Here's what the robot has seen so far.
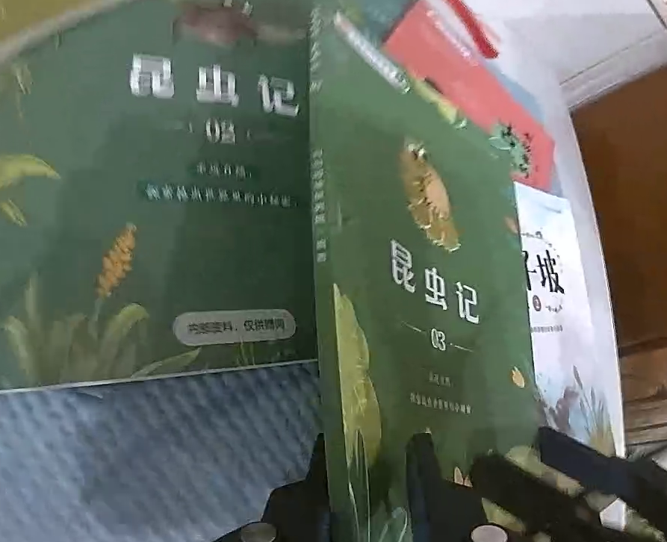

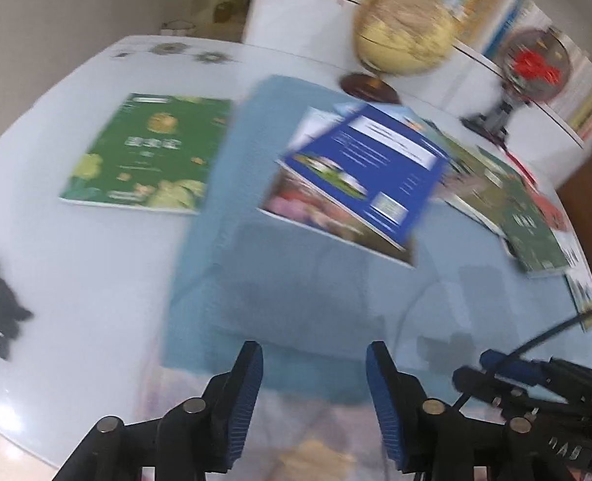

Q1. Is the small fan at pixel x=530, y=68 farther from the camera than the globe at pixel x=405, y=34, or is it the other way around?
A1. The small fan

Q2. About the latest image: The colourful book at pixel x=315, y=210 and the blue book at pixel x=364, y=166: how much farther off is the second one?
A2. Roughly 5.0 cm

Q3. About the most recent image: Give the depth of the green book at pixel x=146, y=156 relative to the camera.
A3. Roughly 30.6 cm

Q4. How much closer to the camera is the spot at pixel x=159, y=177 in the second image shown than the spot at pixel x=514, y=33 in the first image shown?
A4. 18.1 cm

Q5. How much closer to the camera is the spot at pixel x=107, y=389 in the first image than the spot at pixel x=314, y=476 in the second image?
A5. 4.7 cm

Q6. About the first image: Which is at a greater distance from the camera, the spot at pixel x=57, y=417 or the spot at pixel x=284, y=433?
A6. The spot at pixel x=284, y=433

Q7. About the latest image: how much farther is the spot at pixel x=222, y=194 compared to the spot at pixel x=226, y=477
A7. Roughly 14.0 cm

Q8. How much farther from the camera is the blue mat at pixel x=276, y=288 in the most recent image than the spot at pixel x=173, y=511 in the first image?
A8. 12.8 cm

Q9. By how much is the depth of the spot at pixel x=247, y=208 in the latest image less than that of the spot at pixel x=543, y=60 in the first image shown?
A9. 21.7 cm

